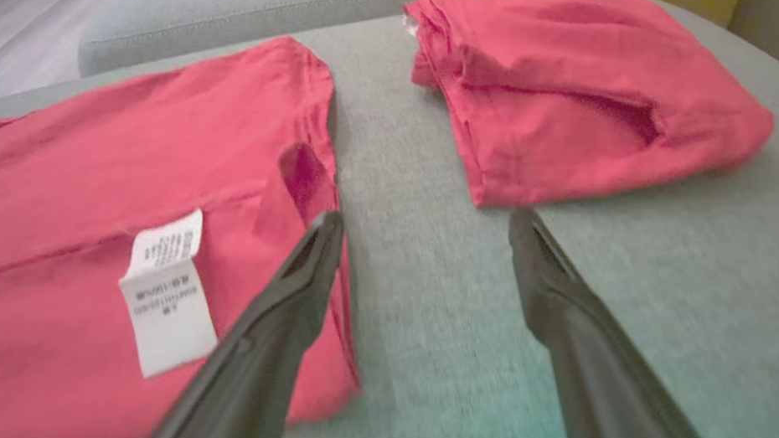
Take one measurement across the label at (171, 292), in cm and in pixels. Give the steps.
Actual span: about 2.6 cm
Opposite edges: (124, 298), (204, 289)
Span in pixels = sqrt((204 - 124)^2 + (298 - 289)^2) = 81 px
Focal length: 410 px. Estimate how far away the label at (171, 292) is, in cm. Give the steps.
Distance from the camera = focal length * actual span / span in pixels = 410 * 2.6 / 81 = 13.2 cm
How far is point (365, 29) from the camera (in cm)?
33.1
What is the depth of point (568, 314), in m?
0.075
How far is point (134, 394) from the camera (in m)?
0.128
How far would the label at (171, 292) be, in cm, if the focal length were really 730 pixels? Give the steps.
Distance from the camera = focal length * actual span / span in pixels = 730 * 2.6 / 81 = 23.4 cm
